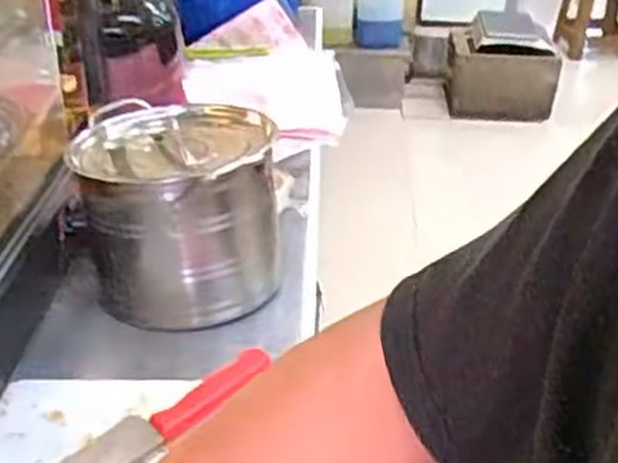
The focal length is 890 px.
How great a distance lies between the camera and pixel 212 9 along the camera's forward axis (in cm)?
185.8

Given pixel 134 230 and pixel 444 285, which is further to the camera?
pixel 134 230

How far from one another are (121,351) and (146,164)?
0.20 meters

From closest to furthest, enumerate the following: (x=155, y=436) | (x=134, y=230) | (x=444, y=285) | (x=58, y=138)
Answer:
(x=444, y=285) < (x=155, y=436) < (x=134, y=230) < (x=58, y=138)

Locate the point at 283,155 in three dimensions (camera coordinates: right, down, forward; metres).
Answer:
(-0.039, -0.115, 1.355)

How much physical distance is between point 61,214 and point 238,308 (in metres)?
0.24

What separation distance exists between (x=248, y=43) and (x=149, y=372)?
1.02m

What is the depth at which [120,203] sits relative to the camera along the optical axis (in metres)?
0.93

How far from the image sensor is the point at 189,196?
897mm

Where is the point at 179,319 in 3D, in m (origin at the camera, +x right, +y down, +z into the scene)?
(-0.137, 0.094, 0.964)

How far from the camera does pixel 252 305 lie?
3.280 feet

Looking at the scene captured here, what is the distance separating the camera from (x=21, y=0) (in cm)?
119.6

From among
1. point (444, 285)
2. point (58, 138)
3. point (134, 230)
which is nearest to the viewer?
point (444, 285)

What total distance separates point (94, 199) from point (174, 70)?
435 mm

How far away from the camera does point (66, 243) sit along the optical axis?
1053 millimetres

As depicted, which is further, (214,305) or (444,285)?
(214,305)

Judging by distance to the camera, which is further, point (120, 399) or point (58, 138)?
point (58, 138)

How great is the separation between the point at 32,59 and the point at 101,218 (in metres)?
0.43

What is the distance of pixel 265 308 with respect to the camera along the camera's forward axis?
999 millimetres

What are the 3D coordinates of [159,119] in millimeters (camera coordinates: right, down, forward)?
(-173, -130, 1049)

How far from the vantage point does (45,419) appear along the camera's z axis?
850 millimetres

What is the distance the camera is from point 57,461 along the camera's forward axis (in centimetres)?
80.6

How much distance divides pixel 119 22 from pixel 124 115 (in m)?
0.30
